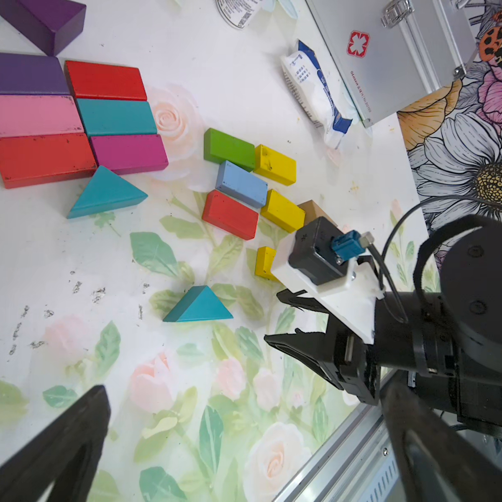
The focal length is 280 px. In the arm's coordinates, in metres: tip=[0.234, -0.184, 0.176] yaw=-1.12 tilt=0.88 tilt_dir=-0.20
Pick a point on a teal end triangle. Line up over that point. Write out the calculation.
Teal end triangle: at (105, 193)
Spot straight below the gripper: (127, 343)
Offset right in the picture: about -0.029 m
Offset up in the picture: about 0.107 m
Picture right, in the arm's axes = (cos(yaw), sin(yaw)) = (cos(-1.12), sin(-1.12)) = (0.436, -0.900)
Picture up, in the arm's axes = (-sin(yaw), cos(yaw)) = (0.900, 0.436)
Move = offset right * picture right + offset up * picture up = -0.029 * (0.436, -0.900) + 0.107 * (0.900, 0.436) = (0.084, 0.073) m
New position = tip + move = (0.234, -0.184) + (0.084, 0.073) = (0.318, -0.111) m
Length of the move = sqrt(0.084^2 + 0.073^2) = 0.111 m
Lined up to begin with (within 0.02 m)? 0.111 >= 0.02, so no
